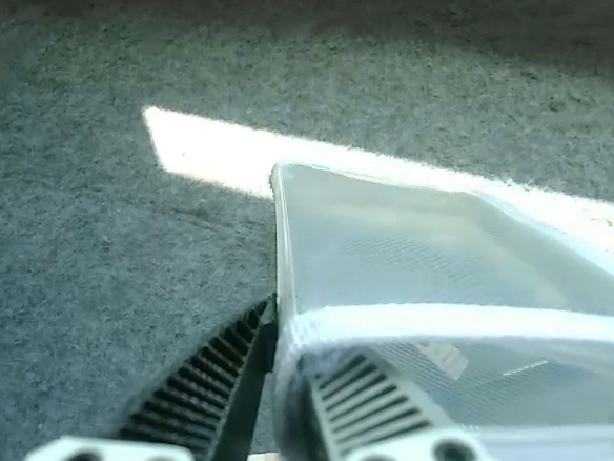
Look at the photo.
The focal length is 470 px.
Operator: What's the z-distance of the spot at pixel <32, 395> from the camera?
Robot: 10.7 inches
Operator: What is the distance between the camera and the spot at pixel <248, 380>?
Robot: 4.0 inches
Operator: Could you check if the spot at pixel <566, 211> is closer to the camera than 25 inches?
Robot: yes
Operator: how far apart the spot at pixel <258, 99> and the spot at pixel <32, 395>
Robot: 9.9 inches
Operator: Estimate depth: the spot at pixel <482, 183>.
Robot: 13.5 inches
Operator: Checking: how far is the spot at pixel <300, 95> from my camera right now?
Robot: 14.7 inches
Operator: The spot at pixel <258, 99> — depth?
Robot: 14.6 inches
